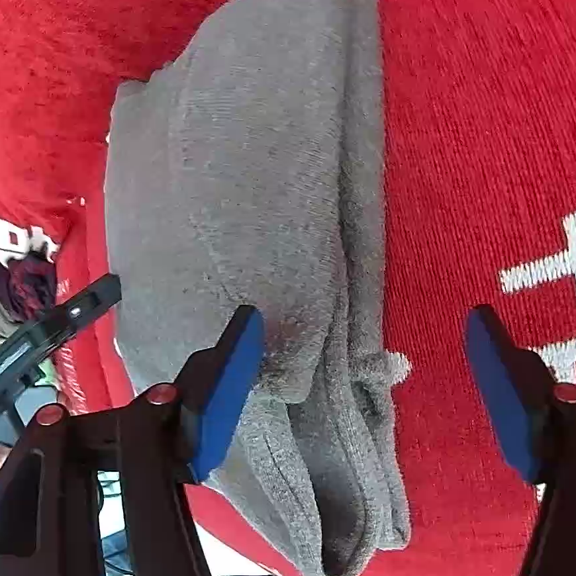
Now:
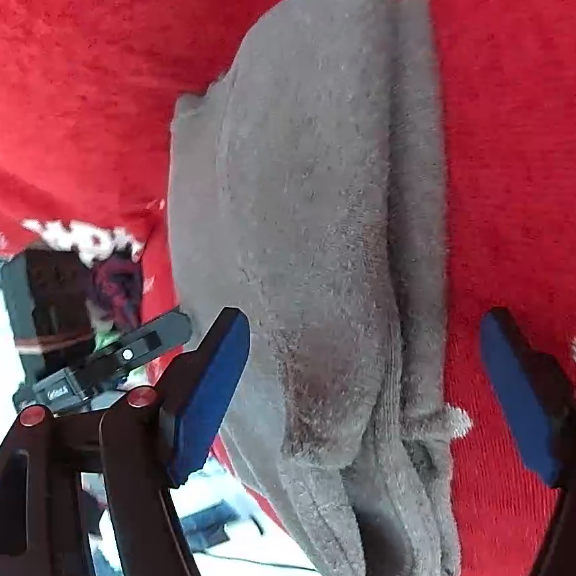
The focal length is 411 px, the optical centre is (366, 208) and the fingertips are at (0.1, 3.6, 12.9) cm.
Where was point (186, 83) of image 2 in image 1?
[132, 69]
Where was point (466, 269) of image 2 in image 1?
[401, 219]
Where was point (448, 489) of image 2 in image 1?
[392, 436]
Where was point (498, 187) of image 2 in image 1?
[430, 148]
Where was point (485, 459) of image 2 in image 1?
[425, 401]
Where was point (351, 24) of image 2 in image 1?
[317, 10]
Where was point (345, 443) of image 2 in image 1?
[301, 374]
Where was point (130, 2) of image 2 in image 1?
out of view
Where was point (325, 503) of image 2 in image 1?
[279, 449]
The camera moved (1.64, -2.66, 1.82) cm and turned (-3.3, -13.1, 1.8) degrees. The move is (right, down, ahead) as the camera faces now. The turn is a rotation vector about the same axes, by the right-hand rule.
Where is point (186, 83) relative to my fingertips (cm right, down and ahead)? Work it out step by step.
Same point in image 1: (132, 69)
Lens distortion: too large to triangulate
Estimated depth ≈ 29.3 cm
Right of the camera ≈ -14.3 cm
Down from the camera ≈ -10.0 cm
Offset = (right, down, depth) - fingertips = (-14.3, -10.0, 29.3) - (0.1, 3.6, 12.9) = (-14.4, -13.6, 16.4) cm
Between the fingers? no
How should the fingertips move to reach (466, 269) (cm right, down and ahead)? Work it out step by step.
Same point in image 1: (401, 219)
Lens distortion: small
Without the rotation = (401, 219) rotated by (3.3, 13.1, -1.8) degrees = (499, 192)
Disparity in y = 192 - 269 = -77 px
Pixels from centre = 192 - 208 = -16 px
Depth = (focal length · move down - pixels from centre · move ahead) / disparity = (411 · (-2.66) - (-16) · 1.82) / (-77) = (-1093.26 - (-29.12)) / (-77) = -1064.14 / (-77) = 13.8 cm
Right of the camera = (x - centre x) · depth / focal length = (466 - 366) · 13.8 / 411 = 3.4 cm
Down from the camera = (y - centre y) · depth / focal length = (269 - 208) · 13.8 / 411 = 2.0 cm
Offset = (right, down, depth) - fingertips = (3.4, 2.0, 13.8) - (0.1, 3.6, 12.9) = (3.3, -1.6, 0.9) cm
Between the fingers? maybe
